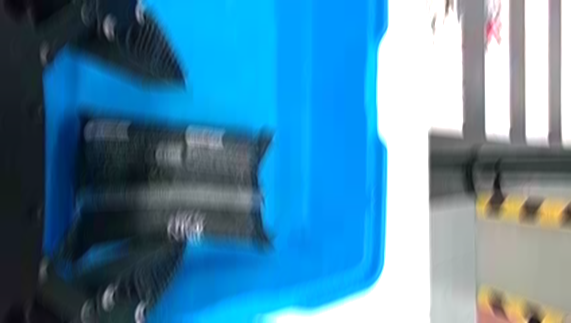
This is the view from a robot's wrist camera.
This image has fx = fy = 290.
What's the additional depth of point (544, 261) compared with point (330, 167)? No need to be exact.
1.4 m
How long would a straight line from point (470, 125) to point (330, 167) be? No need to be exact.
2.0 m
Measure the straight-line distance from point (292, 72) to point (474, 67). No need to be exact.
2.2 m
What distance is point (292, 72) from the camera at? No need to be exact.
0.3 m
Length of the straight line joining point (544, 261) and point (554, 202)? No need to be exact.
0.3 m
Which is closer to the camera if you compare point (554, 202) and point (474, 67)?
point (554, 202)
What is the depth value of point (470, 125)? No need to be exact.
1.9 m
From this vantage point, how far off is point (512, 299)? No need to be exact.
1.8 m
